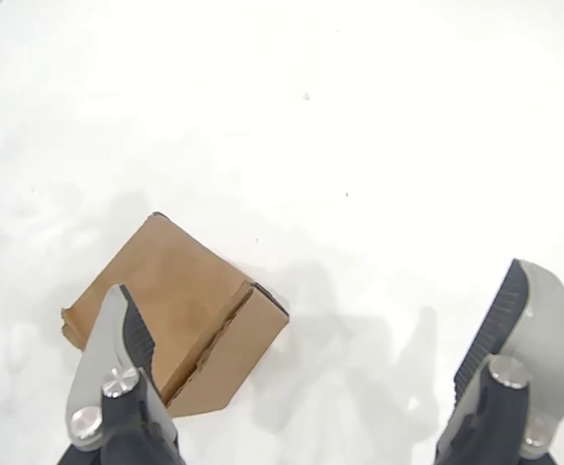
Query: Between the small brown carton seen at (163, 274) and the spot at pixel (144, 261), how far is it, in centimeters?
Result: 1.6 centimetres.
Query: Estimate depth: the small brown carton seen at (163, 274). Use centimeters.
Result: 18.5 centimetres.
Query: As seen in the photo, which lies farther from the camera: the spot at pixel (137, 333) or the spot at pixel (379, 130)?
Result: The spot at pixel (379, 130).
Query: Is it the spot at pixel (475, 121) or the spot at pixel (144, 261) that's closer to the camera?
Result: The spot at pixel (144, 261).
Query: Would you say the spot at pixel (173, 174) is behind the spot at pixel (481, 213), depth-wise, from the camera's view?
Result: Yes.
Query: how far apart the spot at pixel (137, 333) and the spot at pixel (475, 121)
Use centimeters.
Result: 28.8 centimetres.
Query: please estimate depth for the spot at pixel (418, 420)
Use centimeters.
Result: 20.5 centimetres.
